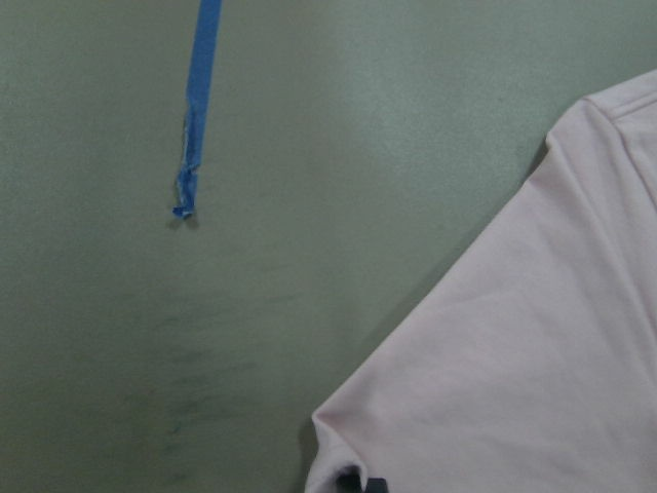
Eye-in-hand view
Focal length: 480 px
Prompt: How far away does the surface at (x=395, y=15) sit from the point where this was shot? Report lengths in inches. Roughly is fine. Answer in JSON.
Response: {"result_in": 9}

Prompt: distance camera the surface at (x=220, y=397)
Report lengths in inches. Roughly is fine. Answer in JSON.
Response: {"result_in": 7}

Prompt: Am I right that the surface at (x=363, y=84) is closer to the camera than the surface at (x=452, y=317), or not? Answer in JSON.
Response: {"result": false}

Prompt: Please report the distance between the lens and the surface at (x=595, y=478). Report lengths in inches. Roughly is fine. Answer in JSON.
Response: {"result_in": 7}

Prompt: Guess how far the surface at (x=199, y=239) is from the lens. Report lengths in inches. Roughly is fine. Answer in JSON.
Response: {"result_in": 7}

Prompt: Say whether the surface at (x=38, y=121) is located less than 5 inches from the camera that shot this. Answer in JSON.
Response: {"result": false}

